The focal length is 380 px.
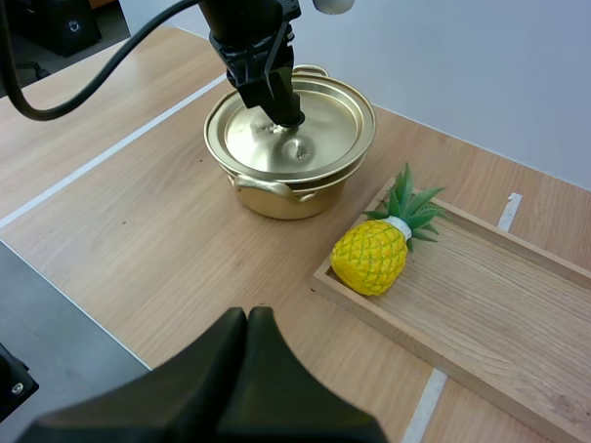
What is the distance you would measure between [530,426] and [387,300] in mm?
141

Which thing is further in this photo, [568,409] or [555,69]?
[555,69]

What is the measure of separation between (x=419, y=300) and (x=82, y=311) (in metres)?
0.33

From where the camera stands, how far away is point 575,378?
1.013ft

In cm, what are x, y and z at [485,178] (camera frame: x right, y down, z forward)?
(23.2, -5.3, 46.5)

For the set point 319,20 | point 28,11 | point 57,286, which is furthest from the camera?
point 28,11

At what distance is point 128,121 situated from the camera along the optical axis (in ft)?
1.70

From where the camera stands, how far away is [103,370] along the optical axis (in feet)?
3.30

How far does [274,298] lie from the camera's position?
13.99 inches

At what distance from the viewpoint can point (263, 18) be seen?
0.26 meters

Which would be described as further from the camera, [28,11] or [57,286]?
[28,11]

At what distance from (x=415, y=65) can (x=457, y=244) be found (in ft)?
0.79

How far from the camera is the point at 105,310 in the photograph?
34.1cm

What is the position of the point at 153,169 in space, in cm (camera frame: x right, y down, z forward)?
(-17.2, -6.4, 46.0)

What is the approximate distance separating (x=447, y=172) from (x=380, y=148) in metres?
0.09

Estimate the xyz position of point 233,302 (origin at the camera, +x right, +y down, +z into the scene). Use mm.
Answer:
(-57, 75, 351)

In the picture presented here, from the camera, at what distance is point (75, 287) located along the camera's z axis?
355 millimetres

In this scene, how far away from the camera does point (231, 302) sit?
351 mm

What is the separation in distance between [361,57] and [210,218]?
1.005 feet

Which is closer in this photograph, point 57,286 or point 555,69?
point 57,286

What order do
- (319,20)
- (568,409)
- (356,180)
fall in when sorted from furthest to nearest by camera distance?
(319,20)
(356,180)
(568,409)

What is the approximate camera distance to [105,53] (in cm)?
63.2

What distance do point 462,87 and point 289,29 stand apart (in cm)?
28.0
